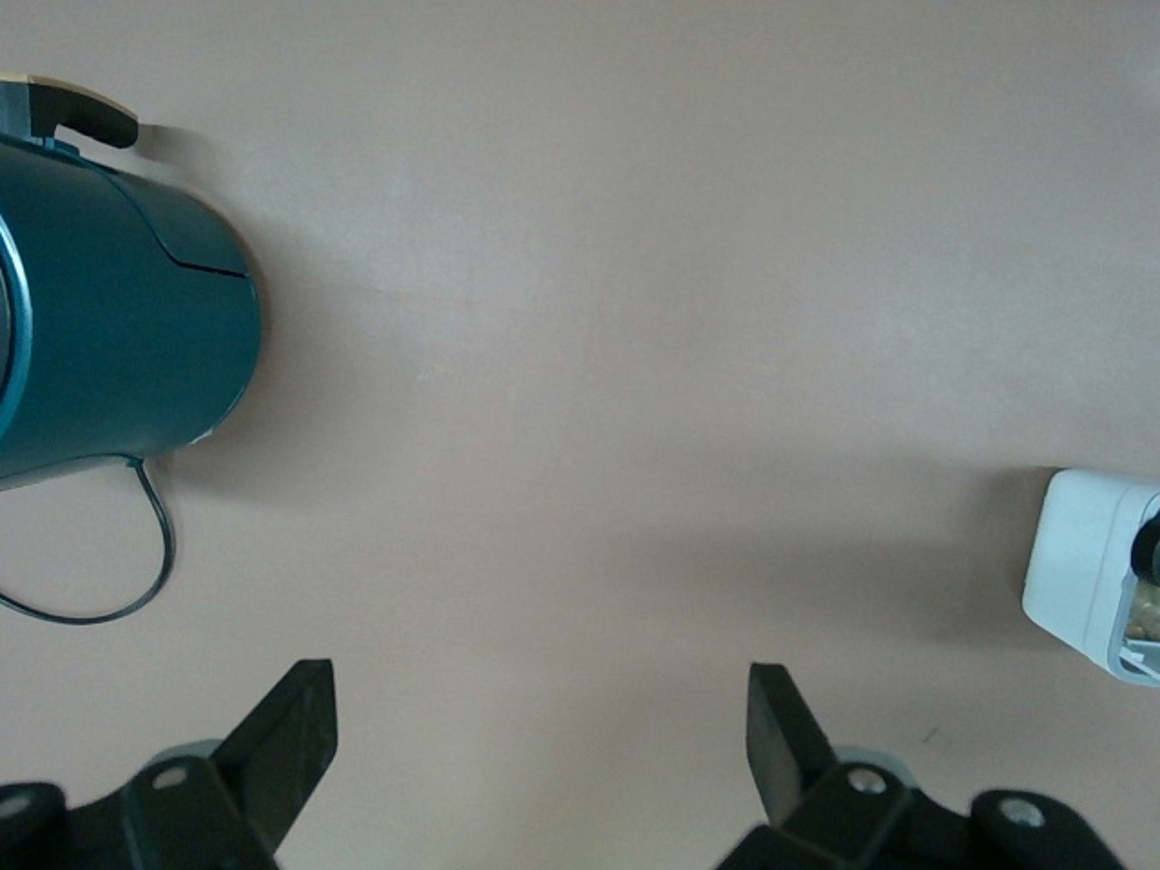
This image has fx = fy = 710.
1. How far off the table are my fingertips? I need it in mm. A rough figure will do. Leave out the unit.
450
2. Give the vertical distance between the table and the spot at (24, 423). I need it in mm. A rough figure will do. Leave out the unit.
230
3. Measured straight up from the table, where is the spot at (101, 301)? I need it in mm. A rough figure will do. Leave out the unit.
188
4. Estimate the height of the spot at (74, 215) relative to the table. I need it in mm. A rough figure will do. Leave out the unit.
187
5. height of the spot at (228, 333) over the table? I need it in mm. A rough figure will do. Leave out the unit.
57
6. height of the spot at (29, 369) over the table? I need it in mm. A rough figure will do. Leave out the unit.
239
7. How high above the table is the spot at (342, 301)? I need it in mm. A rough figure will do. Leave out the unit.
0
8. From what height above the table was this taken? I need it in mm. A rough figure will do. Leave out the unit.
605
